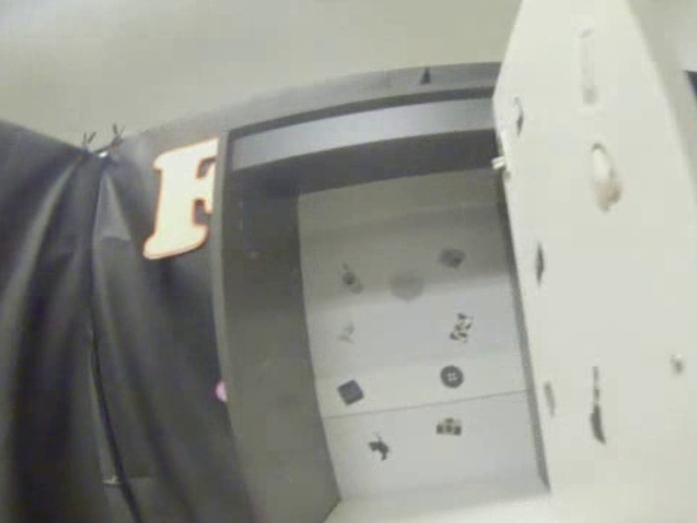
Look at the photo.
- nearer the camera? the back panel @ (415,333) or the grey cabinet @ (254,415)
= grey cabinet
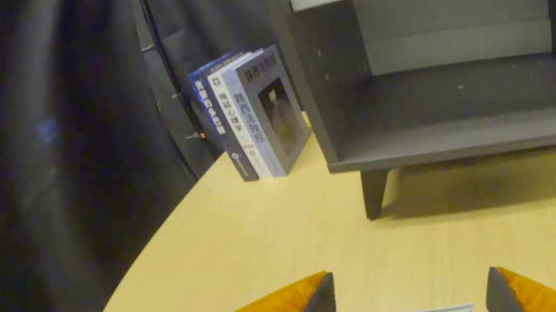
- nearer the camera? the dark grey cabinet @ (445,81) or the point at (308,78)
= point at (308,78)
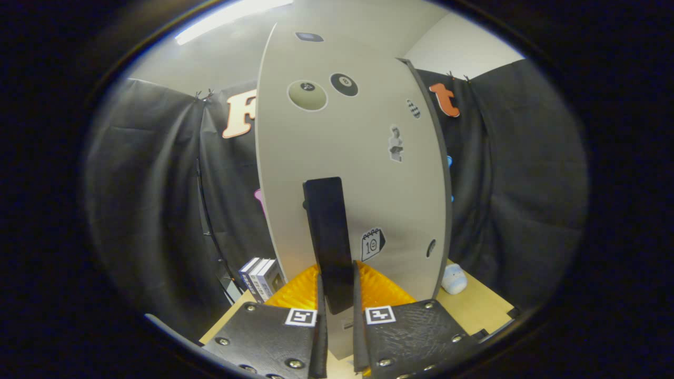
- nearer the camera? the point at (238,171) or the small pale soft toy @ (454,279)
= small pale soft toy @ (454,279)
